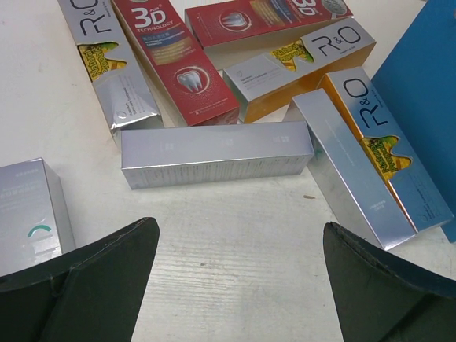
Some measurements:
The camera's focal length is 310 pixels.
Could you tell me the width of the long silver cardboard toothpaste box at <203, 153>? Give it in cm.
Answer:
roughly 5.0 cm
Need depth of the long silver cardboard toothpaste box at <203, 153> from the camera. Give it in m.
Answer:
0.264 m from the camera.
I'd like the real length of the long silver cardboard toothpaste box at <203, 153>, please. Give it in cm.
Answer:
Roughly 16.5 cm at its longest.
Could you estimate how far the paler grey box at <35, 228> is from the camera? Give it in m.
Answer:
The depth is 0.225 m.
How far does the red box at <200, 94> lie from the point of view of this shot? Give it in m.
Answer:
It's about 0.292 m away.
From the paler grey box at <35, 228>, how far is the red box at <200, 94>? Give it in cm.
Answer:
Close to 17.6 cm.
